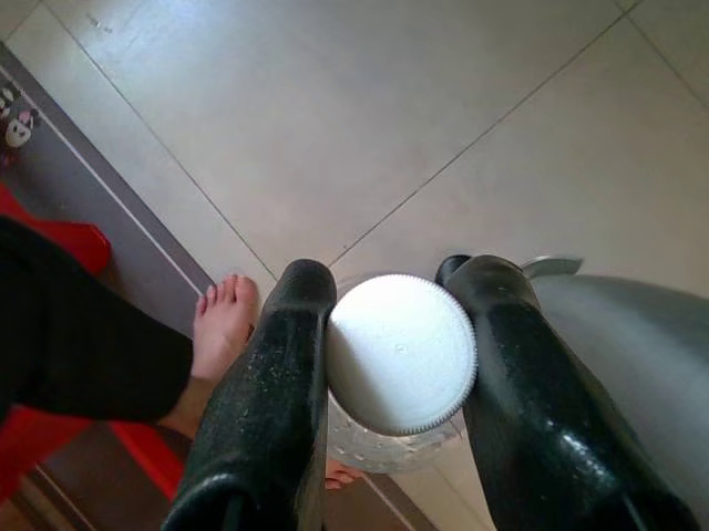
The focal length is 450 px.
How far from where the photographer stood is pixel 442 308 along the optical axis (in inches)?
3.06

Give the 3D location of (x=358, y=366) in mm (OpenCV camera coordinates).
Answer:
(0, 18, 76)

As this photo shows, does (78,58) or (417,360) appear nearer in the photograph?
(417,360)

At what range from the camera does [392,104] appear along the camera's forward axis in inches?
24.09

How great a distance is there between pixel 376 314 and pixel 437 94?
585 mm

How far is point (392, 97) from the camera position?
2.005ft

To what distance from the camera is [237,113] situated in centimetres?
64.4

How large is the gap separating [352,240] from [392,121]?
0.17 metres

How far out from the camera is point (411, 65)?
605mm

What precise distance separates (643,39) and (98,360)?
72.2 cm

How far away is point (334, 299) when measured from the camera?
8.8 centimetres

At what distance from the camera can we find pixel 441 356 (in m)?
0.07

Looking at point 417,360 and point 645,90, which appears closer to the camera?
point 417,360

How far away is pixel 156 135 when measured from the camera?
66.7 cm

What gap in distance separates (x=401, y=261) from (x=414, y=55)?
0.28m

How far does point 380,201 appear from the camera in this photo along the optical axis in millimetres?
619

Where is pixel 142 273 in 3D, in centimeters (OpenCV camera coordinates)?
(-33.5, 2.0, 69.5)

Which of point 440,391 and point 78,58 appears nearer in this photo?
point 440,391

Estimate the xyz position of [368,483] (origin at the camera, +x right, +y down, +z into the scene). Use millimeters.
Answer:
(15, 340, 680)

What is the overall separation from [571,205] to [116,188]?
2.155 feet

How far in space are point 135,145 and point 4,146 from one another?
0.730ft
